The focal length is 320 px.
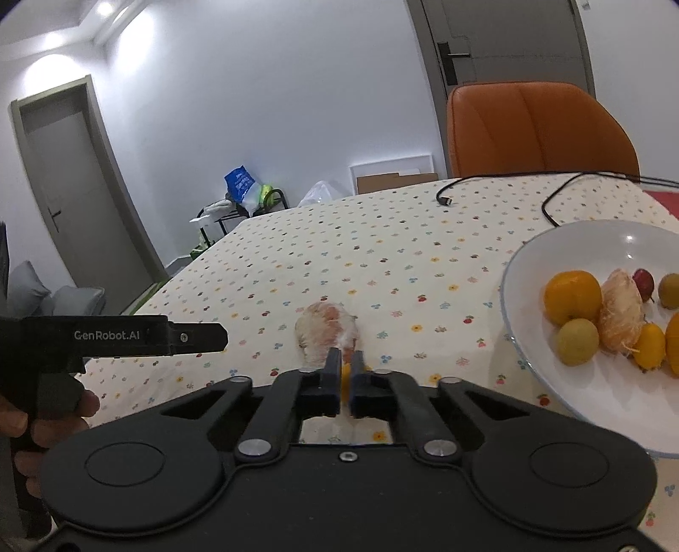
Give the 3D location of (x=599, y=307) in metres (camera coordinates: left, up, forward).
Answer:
(-0.149, -0.015, 0.146)

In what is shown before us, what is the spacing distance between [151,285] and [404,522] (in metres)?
2.995

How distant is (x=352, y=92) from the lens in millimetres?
1443

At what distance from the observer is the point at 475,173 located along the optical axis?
1.565ft

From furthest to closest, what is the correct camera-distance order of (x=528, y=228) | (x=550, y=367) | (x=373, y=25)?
1. (x=373, y=25)
2. (x=528, y=228)
3. (x=550, y=367)

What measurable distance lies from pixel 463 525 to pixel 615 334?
16.0cm

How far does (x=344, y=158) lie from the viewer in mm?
1670

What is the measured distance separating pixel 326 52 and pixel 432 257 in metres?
1.590

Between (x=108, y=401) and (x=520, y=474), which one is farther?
(x=108, y=401)

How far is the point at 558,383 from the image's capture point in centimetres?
13.0

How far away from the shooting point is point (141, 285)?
7.700 ft

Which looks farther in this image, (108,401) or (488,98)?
(488,98)

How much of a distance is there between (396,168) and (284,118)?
703 mm

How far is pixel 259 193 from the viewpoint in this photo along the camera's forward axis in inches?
71.55

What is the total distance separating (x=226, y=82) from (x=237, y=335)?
1921 millimetres

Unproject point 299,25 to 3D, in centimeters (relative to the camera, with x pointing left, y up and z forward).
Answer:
(26.5, 136.9, 127.3)

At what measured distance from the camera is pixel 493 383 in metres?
0.160

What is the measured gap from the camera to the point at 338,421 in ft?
0.559

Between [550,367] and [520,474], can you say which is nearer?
[520,474]

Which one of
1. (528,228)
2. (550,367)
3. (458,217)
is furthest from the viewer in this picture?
(458,217)

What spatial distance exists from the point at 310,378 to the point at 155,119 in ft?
8.449

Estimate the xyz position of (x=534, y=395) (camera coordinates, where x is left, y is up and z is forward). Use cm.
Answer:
(-10.1, -6.2, 14.5)

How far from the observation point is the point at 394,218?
0.397 m
